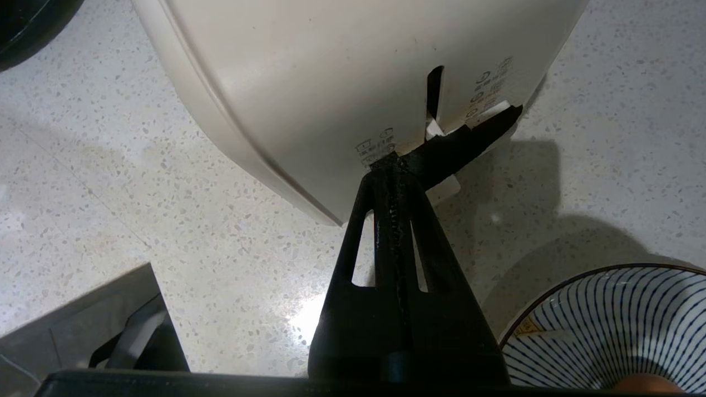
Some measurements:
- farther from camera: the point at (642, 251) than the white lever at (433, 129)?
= Yes.
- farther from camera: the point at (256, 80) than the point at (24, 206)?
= No.
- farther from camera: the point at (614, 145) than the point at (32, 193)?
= No.
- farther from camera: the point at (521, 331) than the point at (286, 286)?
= No.
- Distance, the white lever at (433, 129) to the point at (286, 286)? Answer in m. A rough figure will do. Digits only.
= 0.16
